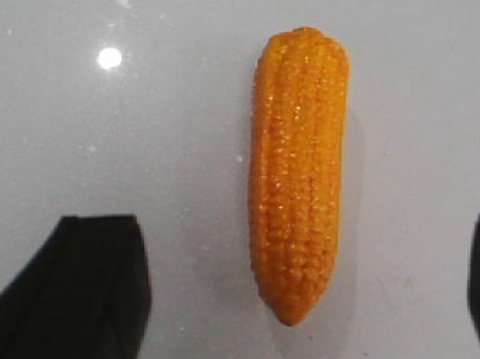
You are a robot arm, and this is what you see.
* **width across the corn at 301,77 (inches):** 1.6
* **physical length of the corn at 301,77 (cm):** 13.4
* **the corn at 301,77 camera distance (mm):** 316
